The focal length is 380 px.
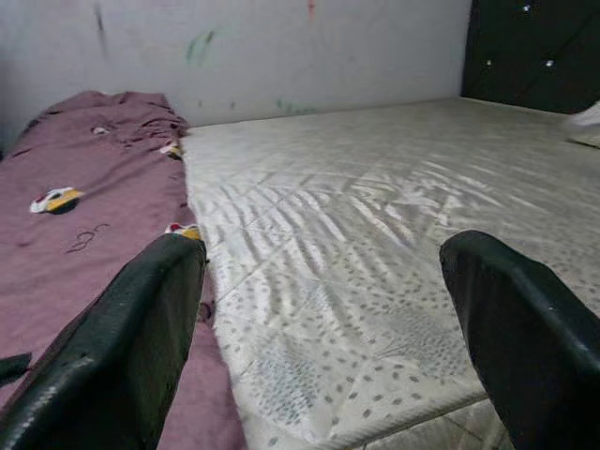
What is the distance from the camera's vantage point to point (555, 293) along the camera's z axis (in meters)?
0.068

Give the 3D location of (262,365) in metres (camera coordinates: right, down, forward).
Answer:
(-0.037, 0.135, 0.362)

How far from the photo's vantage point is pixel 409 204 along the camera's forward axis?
2.215 feet

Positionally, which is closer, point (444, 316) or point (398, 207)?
point (444, 316)

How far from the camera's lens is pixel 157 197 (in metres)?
0.704

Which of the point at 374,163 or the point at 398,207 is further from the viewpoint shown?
the point at 374,163

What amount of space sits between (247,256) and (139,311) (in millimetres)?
484

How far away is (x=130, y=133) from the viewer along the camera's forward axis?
43.28 inches

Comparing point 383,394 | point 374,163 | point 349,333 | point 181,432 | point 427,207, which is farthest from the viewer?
point 374,163

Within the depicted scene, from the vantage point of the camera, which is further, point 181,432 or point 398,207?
point 398,207

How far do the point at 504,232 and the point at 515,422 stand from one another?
558mm

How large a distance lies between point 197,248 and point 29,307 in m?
0.448

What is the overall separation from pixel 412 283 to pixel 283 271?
163mm

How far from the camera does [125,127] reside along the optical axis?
112.9cm

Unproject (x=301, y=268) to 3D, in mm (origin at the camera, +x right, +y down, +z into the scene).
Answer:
(-1, 61, 508)

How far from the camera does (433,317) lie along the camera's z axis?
0.408 m

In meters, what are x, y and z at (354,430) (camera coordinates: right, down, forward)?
(0.041, 0.163, 0.298)

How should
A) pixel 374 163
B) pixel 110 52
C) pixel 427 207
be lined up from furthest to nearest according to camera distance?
pixel 110 52 > pixel 374 163 > pixel 427 207

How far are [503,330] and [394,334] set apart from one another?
329mm

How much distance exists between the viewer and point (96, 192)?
75.0 centimetres

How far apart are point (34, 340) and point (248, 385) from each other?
224 millimetres

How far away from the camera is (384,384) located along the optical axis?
334 mm

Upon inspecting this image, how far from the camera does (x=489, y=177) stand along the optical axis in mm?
780
